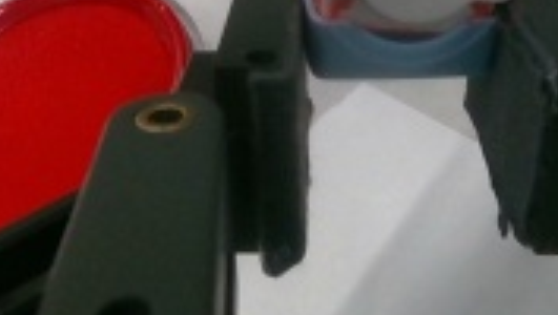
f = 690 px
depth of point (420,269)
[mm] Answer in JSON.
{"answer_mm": 135}
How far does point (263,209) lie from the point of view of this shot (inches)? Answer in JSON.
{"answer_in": 3.2}
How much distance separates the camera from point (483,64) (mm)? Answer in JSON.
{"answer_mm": 91}
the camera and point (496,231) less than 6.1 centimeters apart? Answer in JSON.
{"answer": false}
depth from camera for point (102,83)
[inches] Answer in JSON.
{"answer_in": 6.5}
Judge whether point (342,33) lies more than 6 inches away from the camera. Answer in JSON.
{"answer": false}
